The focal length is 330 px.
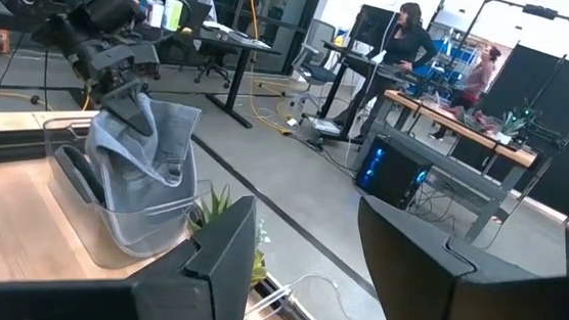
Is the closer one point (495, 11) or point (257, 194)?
point (257, 194)

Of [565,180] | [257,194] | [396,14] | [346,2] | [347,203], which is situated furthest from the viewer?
[346,2]

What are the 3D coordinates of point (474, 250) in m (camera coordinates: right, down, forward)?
(0.040, 0.019, 0.070)

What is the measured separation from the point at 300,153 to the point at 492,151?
1649 millimetres

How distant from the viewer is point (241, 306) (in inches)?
3.33

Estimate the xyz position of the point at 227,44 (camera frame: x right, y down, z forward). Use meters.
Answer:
(-0.489, -0.996, 2.822)

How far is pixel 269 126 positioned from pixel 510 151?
2250 mm

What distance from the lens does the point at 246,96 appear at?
4.328 meters

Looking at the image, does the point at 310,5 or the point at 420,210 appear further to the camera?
the point at 310,5

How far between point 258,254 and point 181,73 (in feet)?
14.027

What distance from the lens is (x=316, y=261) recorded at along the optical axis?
200.7 cm

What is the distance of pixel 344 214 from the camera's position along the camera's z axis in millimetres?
2598

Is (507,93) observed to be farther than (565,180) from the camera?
No

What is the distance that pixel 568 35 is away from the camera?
9.873ft

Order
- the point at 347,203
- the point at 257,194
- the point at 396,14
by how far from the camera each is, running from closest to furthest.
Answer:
the point at 257,194 → the point at 347,203 → the point at 396,14

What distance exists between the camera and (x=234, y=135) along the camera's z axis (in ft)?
10.448

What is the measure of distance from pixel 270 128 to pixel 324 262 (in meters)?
1.945

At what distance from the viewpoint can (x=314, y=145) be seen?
11.924 ft

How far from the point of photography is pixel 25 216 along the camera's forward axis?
1.539 feet

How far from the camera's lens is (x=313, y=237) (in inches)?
86.51

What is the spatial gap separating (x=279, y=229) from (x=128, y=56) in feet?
6.060

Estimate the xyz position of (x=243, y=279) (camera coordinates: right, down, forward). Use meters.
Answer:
(-0.011, 0.030, 0.085)

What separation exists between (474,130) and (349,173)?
115.7cm
